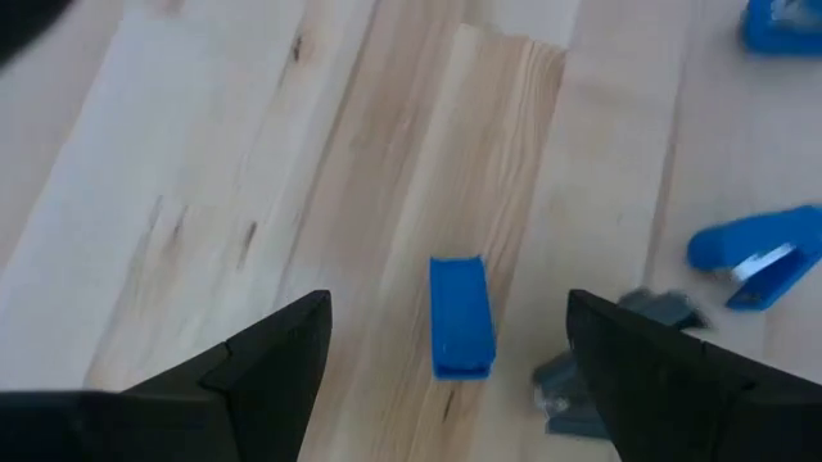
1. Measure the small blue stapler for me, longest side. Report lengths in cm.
I'd guess 3.7 cm.
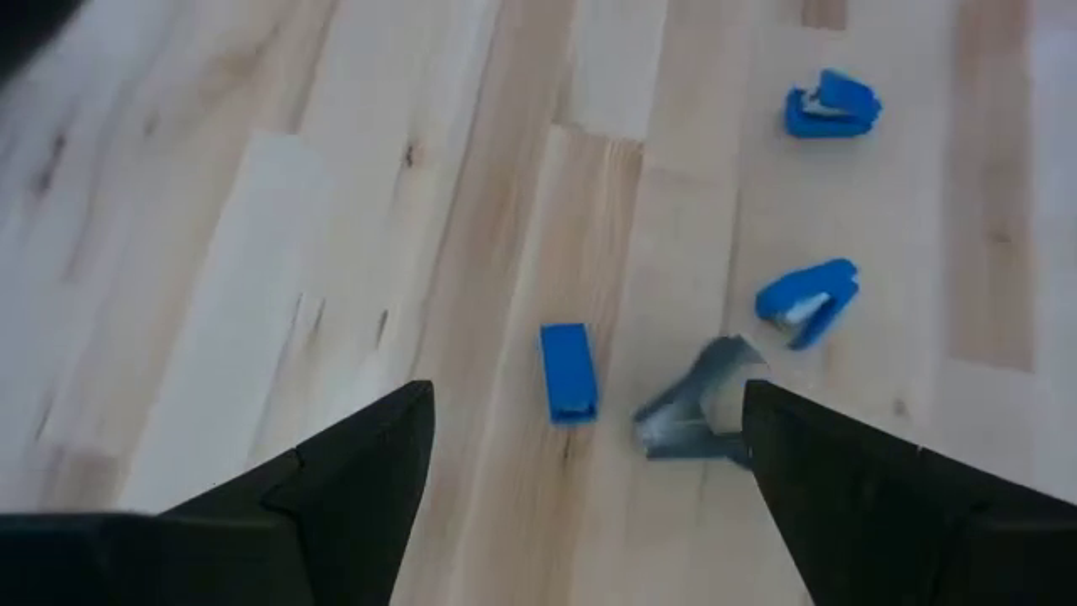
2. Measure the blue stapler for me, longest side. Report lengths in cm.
I'd guess 3.8 cm.
